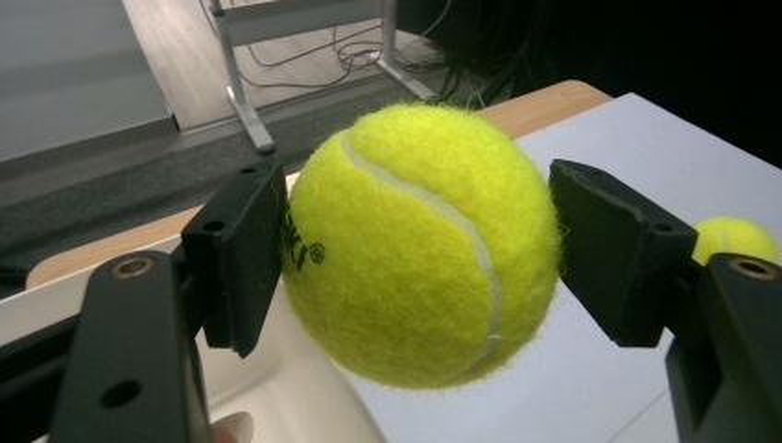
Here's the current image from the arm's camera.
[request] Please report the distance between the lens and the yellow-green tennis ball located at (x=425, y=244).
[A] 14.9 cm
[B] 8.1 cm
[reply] B
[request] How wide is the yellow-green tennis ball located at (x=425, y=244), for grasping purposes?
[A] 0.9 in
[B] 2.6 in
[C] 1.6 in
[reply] B
